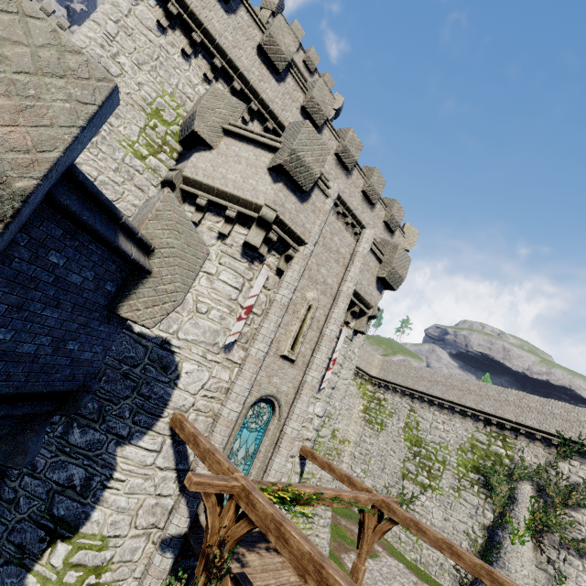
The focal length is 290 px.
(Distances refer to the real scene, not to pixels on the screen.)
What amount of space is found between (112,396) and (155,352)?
1.56 m

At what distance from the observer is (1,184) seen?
6.74 ft

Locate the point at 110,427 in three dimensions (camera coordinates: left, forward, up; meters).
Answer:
(4.87, 7.81, -3.58)

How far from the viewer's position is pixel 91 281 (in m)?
4.07

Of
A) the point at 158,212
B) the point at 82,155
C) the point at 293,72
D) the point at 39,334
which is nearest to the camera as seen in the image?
the point at 39,334

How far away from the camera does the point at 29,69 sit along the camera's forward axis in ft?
6.87

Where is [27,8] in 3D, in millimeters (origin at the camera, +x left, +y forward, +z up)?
(1871, 2068, 2007)

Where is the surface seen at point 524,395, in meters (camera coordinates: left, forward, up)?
(-19.84, 25.14, -8.76)

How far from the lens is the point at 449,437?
27.6m

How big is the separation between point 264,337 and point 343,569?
18.5 metres

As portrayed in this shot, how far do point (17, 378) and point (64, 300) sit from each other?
1050 mm

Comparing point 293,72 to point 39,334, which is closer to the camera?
point 39,334

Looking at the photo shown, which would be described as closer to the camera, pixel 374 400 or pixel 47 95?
pixel 47 95

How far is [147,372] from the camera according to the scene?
324 inches

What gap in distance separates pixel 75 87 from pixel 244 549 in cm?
1087

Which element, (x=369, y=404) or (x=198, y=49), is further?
(x=369, y=404)

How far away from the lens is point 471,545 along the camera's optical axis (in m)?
23.1

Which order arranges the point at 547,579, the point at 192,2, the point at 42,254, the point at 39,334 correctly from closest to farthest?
the point at 42,254
the point at 39,334
the point at 192,2
the point at 547,579

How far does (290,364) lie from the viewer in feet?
35.9

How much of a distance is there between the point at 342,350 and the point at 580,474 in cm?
2309

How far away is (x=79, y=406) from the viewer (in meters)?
4.70

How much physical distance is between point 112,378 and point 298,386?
20.5ft

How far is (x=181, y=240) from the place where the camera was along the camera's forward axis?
5.30 metres
